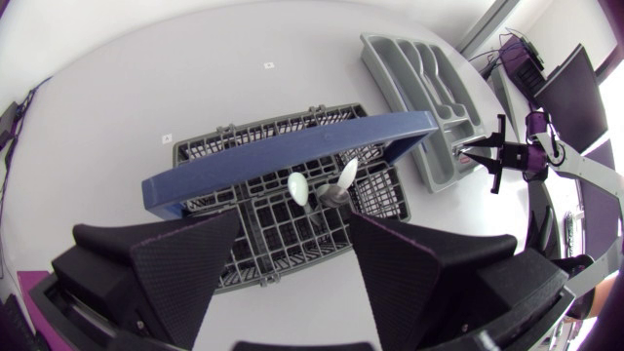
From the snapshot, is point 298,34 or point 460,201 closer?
point 460,201

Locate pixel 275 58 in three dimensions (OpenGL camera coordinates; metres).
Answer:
(-0.056, 0.205, -0.415)

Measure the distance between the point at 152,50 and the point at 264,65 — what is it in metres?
0.279

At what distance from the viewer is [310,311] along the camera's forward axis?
10.32 inches

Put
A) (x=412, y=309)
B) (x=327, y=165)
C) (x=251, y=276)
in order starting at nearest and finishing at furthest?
(x=412, y=309), (x=251, y=276), (x=327, y=165)

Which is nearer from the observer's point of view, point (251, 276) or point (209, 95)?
point (251, 276)

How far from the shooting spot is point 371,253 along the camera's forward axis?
0.257 feet

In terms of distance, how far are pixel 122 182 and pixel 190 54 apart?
0.289 metres

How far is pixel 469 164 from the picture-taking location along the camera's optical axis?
0.414m

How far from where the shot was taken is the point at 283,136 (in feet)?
0.355

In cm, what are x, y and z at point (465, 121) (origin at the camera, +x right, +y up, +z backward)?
(38.5, 8.9, -41.6)

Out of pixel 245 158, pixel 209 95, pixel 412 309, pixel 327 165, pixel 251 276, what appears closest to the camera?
pixel 412 309

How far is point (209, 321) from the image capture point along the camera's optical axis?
0.229 m

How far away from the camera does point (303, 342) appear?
241 mm

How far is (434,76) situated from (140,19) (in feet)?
2.608

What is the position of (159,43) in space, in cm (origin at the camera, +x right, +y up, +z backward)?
(-33.6, 27.1, -38.5)

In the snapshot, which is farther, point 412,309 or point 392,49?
point 392,49

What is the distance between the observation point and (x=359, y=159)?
0.227 meters

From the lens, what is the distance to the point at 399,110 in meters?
0.376

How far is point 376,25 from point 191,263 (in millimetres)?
696

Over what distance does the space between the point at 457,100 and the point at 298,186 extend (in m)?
0.548

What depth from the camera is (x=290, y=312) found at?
0.257m

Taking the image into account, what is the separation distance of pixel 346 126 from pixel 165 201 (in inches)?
4.07
